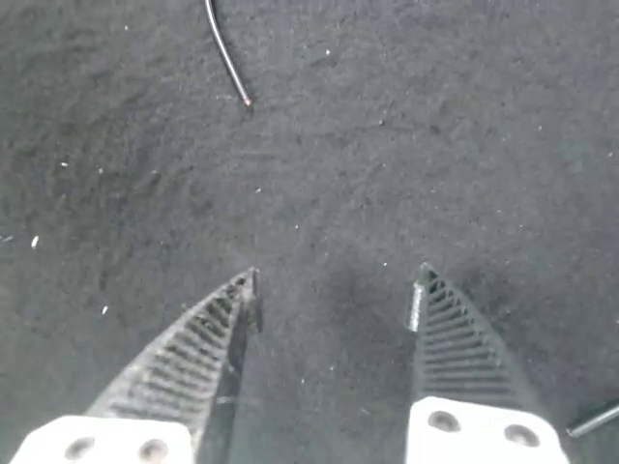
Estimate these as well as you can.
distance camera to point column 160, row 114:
7 inches
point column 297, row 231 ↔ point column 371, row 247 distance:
1 inch
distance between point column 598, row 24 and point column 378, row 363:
6 inches
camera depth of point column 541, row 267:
6 inches
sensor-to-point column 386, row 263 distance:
6 inches
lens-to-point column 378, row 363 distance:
6 inches
